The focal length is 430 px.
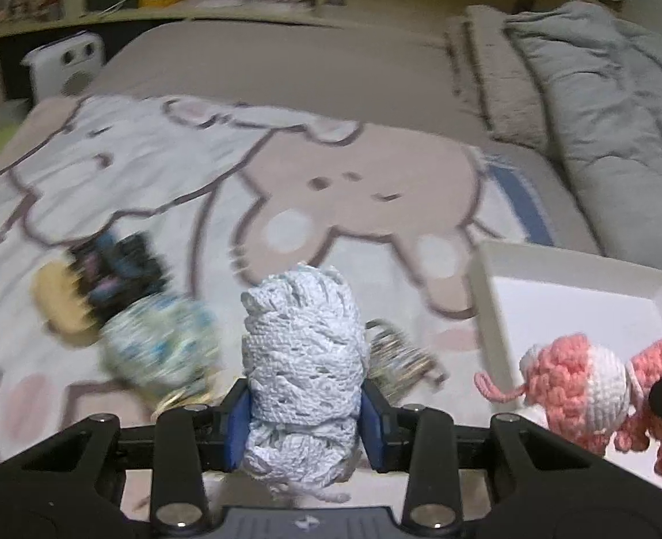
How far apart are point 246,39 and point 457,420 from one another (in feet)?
2.909

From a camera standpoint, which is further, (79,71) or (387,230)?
(79,71)

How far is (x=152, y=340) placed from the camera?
0.968 ft

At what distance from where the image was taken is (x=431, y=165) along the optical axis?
1.897 ft

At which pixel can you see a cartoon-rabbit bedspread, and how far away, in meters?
(204, 169), 0.501 meters

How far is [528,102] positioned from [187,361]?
2.535ft

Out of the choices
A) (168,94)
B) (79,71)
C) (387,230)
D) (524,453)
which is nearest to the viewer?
(524,453)

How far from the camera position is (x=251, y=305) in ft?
0.462

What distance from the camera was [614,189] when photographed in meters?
0.561

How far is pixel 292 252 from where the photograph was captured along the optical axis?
43.2 centimetres

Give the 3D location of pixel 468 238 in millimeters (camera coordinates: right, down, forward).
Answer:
(163, -38, 491)

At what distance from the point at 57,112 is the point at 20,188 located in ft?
0.630

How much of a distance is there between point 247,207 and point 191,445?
1.318 ft

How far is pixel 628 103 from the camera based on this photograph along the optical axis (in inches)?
24.22

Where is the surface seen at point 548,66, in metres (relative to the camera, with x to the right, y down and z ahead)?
(0.420, -0.390, 0.681)

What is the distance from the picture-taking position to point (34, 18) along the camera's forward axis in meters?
0.887

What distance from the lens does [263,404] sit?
125 mm

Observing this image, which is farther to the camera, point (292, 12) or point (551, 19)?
point (292, 12)
